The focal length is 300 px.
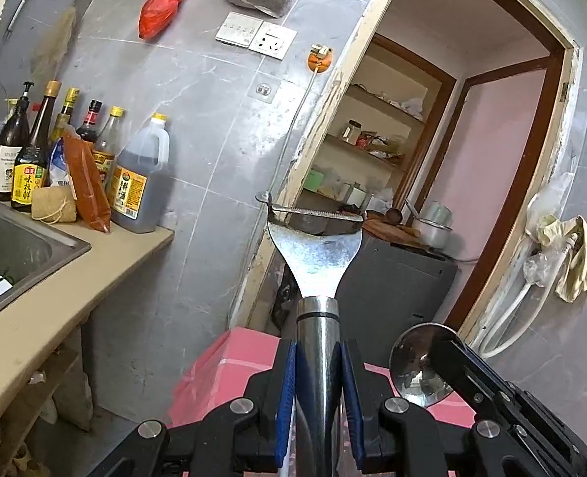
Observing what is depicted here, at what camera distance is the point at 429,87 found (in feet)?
6.169

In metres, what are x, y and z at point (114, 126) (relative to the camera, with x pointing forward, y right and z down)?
(0.609, -0.435, -0.281)

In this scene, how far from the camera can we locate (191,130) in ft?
2.112

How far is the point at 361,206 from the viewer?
1.973 metres

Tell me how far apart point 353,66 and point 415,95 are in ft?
5.267

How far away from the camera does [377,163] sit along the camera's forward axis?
204.7 cm

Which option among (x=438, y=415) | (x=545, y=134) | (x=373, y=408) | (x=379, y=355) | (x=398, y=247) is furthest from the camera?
(x=379, y=355)

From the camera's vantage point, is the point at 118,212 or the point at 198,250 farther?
the point at 198,250

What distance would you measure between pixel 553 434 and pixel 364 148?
201.4 cm

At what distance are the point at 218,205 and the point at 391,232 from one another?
2.666 ft

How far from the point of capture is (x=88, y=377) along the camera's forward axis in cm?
77.7

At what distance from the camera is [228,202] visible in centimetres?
69.3

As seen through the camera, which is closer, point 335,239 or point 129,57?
point 335,239

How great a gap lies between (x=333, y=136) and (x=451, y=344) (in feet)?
6.352

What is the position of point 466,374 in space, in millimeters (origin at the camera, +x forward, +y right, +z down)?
(120, 84, 65)

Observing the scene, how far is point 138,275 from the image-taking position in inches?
28.18

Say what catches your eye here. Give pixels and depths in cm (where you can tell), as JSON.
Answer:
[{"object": "counter", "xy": [27, 312]}, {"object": "steel peeler", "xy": [318, 248], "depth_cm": 15.7}]

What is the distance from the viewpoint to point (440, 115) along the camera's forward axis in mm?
1792
